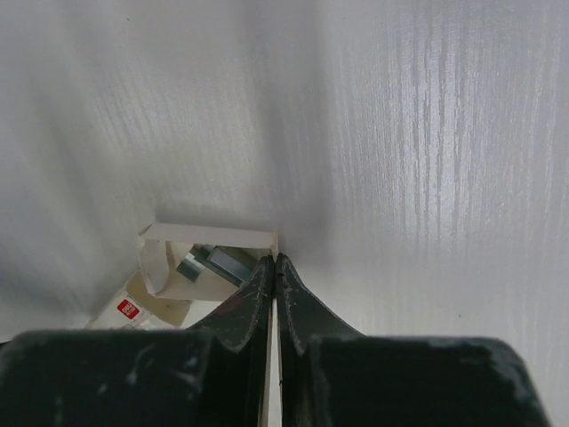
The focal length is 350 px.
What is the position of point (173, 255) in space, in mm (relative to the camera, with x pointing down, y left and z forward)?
(17, 47, 149)

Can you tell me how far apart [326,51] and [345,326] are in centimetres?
8.5

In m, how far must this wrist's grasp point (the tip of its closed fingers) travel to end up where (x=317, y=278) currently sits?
0.02

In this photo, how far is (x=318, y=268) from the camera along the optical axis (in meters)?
0.15

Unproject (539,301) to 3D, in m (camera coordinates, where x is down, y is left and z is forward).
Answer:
(0.035, -0.106, 0.143)

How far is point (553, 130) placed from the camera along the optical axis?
0.375 feet

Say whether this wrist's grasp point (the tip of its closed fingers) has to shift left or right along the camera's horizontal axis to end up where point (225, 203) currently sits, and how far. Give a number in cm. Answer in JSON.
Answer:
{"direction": "left", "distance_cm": 2.0}

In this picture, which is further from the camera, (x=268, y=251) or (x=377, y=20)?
(x=268, y=251)

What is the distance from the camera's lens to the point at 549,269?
5.37 inches

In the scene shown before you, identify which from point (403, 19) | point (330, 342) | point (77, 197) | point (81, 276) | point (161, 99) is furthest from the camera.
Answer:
point (81, 276)

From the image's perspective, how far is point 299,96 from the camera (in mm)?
120

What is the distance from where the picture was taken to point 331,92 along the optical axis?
118mm

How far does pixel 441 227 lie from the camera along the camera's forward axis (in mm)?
135

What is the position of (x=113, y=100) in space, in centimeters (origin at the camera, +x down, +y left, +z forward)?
(-4.3, 6.4, 12.9)

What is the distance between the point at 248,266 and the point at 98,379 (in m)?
0.12

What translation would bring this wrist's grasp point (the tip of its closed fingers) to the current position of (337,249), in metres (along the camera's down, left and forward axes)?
(-0.006, -0.026, -0.004)

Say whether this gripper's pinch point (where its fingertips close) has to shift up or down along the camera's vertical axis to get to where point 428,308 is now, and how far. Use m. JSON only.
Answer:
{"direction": "down", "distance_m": 0.020}

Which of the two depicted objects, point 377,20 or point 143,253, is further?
point 143,253

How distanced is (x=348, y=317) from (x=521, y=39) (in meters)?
0.12

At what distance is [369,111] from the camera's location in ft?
0.39

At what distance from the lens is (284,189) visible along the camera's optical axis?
0.14 metres

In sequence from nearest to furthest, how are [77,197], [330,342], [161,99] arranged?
[330,342]
[161,99]
[77,197]

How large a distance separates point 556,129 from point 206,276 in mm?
140

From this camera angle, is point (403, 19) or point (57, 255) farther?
point (57, 255)

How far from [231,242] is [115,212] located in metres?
0.06

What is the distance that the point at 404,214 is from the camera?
13.4 centimetres

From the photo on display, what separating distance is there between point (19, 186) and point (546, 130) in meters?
0.21
